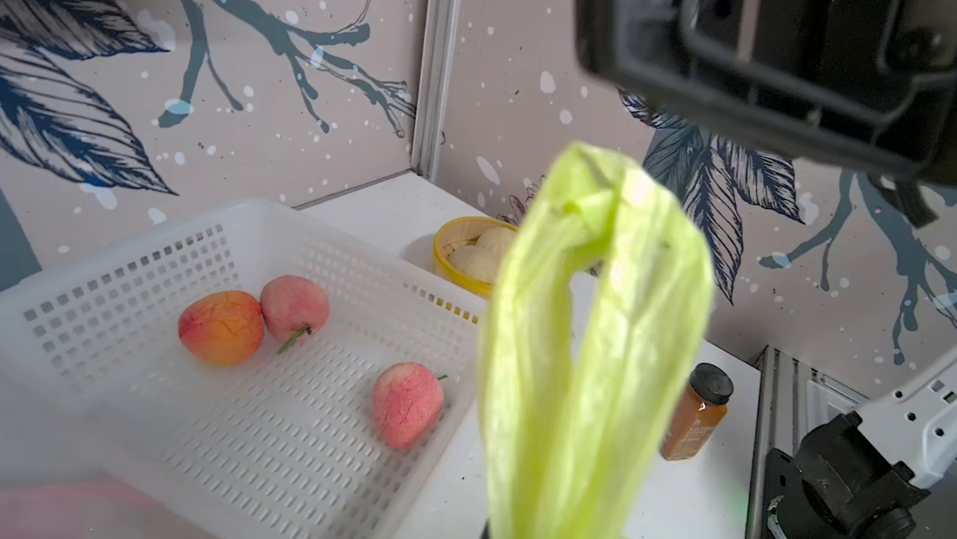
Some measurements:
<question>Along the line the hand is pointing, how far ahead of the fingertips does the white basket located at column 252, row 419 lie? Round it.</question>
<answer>Roughly 9 inches</answer>
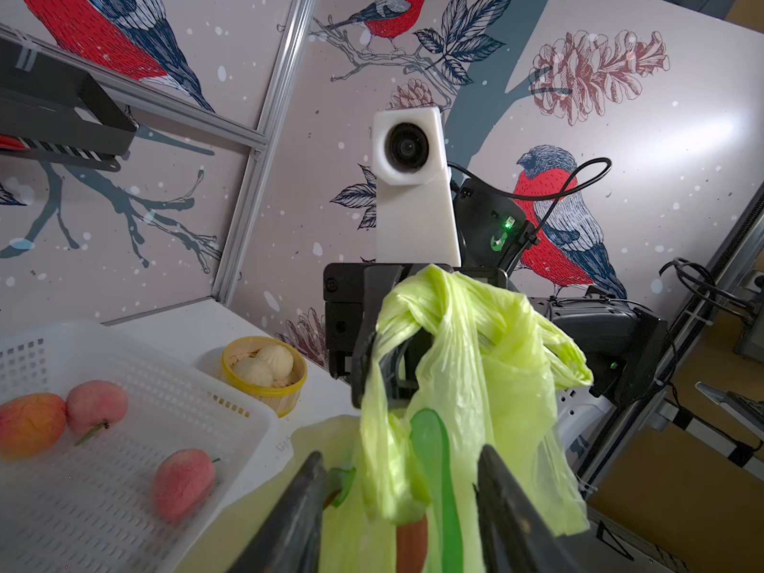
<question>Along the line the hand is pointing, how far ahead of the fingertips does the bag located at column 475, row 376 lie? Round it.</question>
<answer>Roughly 1 inch</answer>
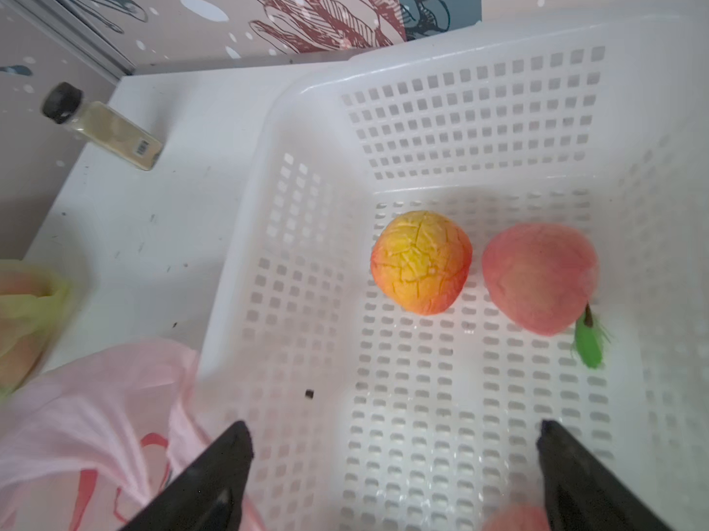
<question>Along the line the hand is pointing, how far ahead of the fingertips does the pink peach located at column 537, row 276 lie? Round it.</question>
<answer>Roughly 4 inches</answer>
